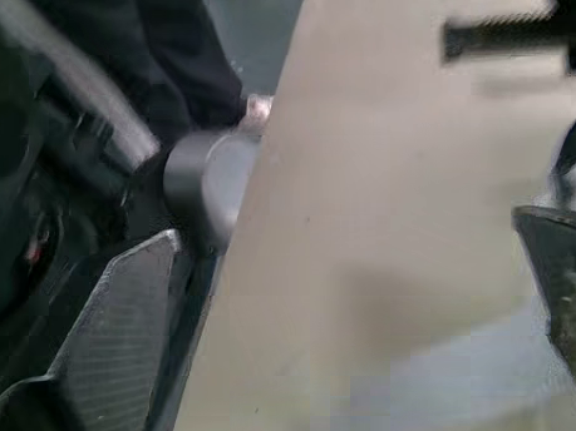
Say how far the point at (x=192, y=355) is from the point at (x=301, y=297). (in millimetres) Digits only.
46
what is distance of the point at (x=575, y=323) to the camera
(in millimetres) Digits only.
78
What's the camera's distance to the point at (x=383, y=320), in millimetres? Digits only.
168
Distance of the point at (x=422, y=89) from the lens, in millimetres? Digits only.
213
Work out how far the point at (x=301, y=297) is from the camera's viewpoint. (in millimetres) Digits only.
184
How far off is the point at (x=192, y=355) from whoever took this picture, in millimetres? Digits only.
185
How far away does the point at (x=215, y=194) sit from the point where this was shot, in millimetres? Digits only.
369
Distance between the point at (x=215, y=194) and the point at (x=575, y=323) please
(in millimetres) Digits only.
309
